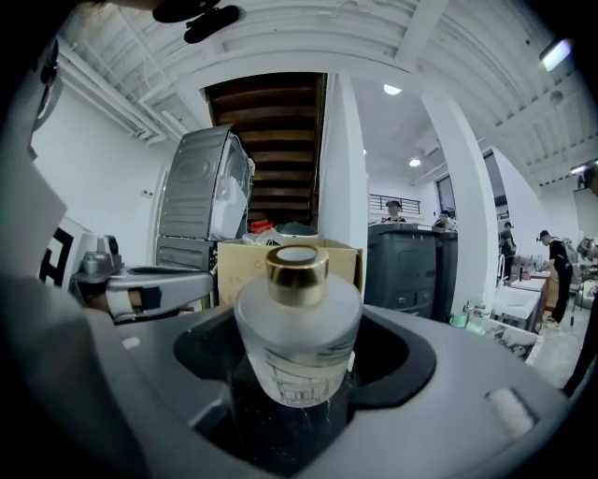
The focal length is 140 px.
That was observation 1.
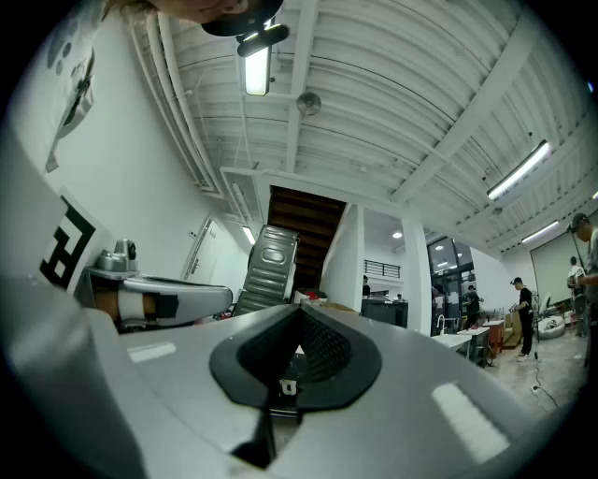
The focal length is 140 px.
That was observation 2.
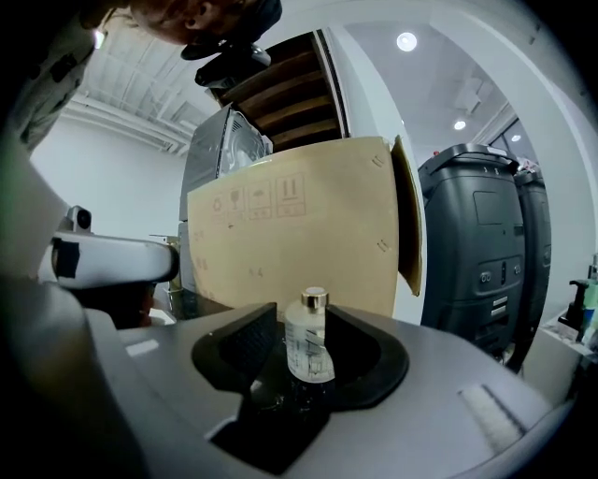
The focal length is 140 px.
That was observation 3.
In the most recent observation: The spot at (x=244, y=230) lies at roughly 10.1 inches from the camera.
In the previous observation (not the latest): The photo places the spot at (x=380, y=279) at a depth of 267.9 inches.
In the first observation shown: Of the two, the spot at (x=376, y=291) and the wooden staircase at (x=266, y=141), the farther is the wooden staircase at (x=266, y=141).
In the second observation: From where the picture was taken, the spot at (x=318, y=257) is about 113.5 inches away.
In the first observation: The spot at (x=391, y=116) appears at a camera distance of 115.3 inches.
